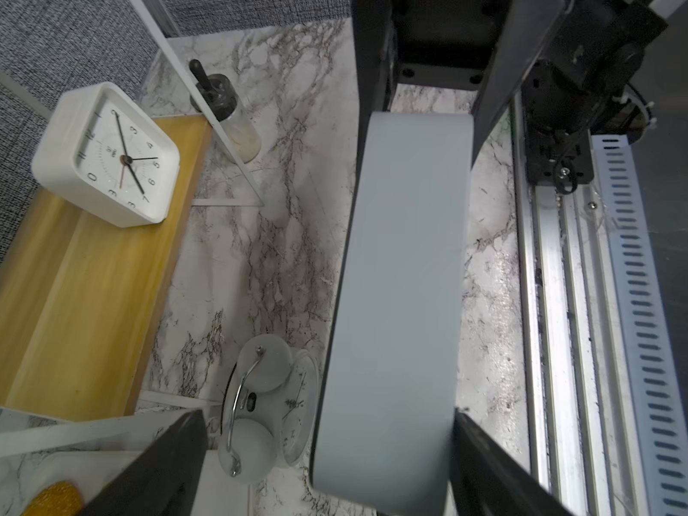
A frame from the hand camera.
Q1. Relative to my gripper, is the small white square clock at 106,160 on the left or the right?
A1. left

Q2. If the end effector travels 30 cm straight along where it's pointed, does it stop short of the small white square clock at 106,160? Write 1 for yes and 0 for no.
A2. 0

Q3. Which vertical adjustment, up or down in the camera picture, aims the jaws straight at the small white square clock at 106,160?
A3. up

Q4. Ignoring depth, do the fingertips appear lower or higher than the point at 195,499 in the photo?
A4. higher

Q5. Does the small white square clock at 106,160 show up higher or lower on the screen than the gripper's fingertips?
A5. higher

